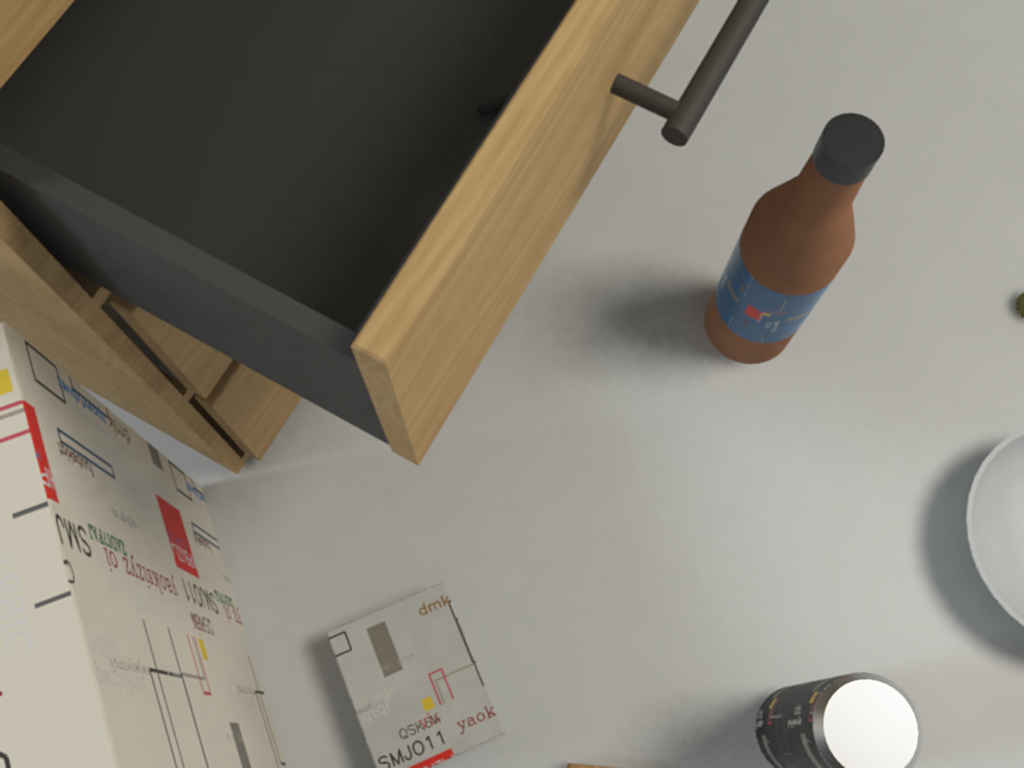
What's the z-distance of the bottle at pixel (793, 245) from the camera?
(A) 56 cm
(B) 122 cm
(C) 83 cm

(A) 56 cm

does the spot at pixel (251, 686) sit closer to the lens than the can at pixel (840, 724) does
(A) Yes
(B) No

(B) No

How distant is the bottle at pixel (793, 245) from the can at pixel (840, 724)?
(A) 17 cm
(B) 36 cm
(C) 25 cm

(C) 25 cm

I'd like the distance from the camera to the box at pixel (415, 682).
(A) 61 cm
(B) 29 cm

(A) 61 cm

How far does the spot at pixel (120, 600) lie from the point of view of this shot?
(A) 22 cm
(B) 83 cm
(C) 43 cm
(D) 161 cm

(C) 43 cm

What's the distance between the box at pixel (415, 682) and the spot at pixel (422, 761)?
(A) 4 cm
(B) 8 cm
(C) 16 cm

(A) 4 cm

